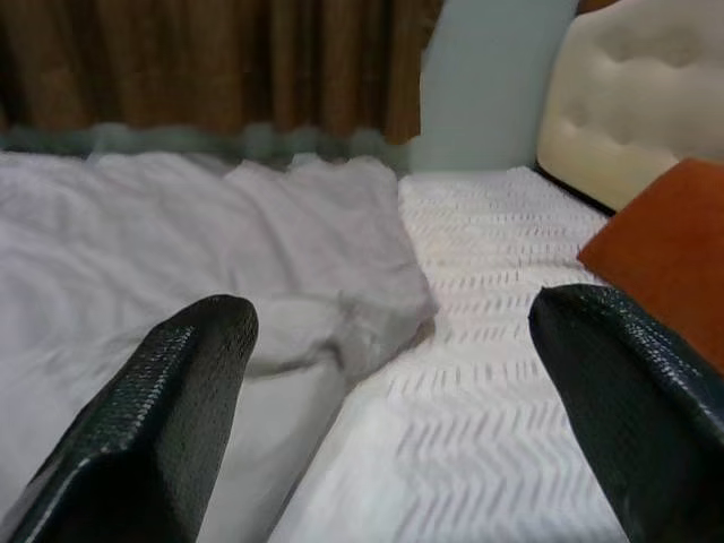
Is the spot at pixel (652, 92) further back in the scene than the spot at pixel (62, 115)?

No.

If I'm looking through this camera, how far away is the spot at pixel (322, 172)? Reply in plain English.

The estimated depth of the spot at pixel (322, 172) from the camera is 1063 millimetres.

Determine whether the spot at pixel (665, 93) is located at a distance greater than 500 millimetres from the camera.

Yes.

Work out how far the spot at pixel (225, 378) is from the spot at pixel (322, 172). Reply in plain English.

The spot at pixel (225, 378) and the spot at pixel (322, 172) sit about 1011 millimetres from each other.

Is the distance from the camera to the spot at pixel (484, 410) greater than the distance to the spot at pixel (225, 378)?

Yes.

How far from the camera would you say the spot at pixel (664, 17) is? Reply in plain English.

The camera depth at the spot at pixel (664, 17) is 829 millimetres.

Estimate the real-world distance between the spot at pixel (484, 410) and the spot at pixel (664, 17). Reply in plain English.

Taking depth into account, the spot at pixel (484, 410) and the spot at pixel (664, 17) are 815 millimetres apart.

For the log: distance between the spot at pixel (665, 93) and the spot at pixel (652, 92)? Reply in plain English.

The estimated distance from the spot at pixel (652, 92) to the spot at pixel (665, 93) is 28 millimetres.

